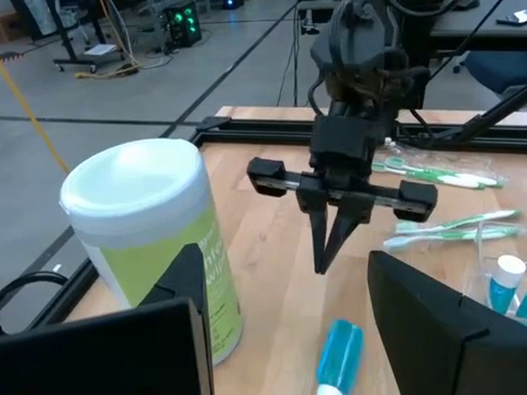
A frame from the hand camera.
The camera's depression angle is 38°.
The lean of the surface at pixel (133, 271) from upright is 1°.
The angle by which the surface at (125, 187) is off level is 1°.
